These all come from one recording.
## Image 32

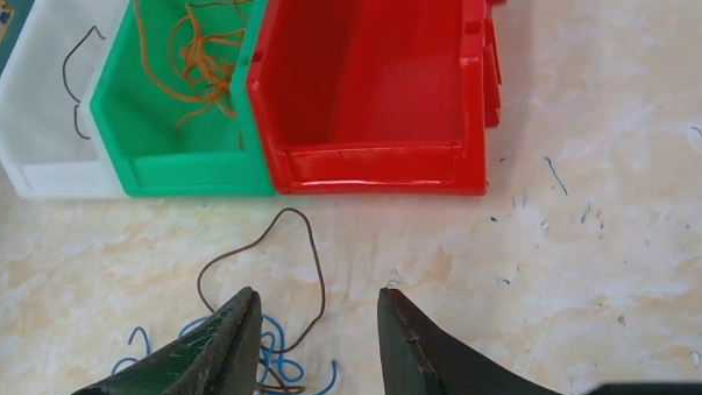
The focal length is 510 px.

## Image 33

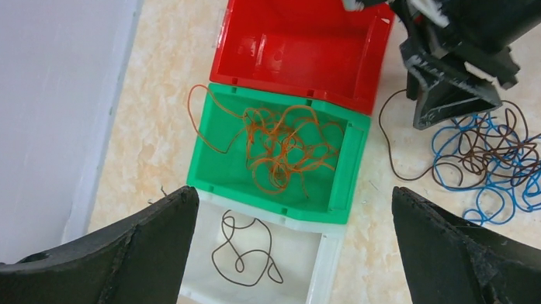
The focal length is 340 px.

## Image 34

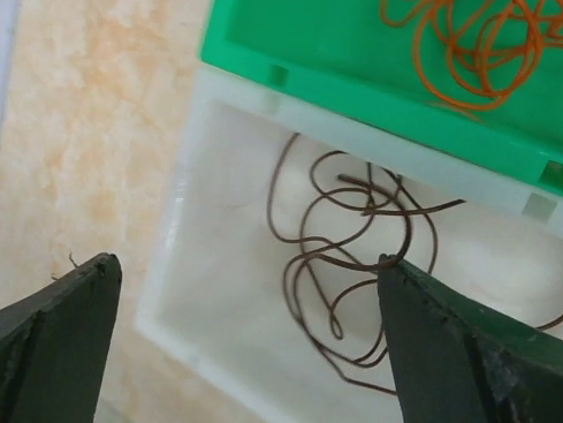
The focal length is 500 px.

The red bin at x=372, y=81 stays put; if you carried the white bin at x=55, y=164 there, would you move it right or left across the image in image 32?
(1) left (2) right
2
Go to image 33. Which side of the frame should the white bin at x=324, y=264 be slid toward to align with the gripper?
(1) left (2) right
1
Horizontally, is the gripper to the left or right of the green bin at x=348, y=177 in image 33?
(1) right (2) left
2
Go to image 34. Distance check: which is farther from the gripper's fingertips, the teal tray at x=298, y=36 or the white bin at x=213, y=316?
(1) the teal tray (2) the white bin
1
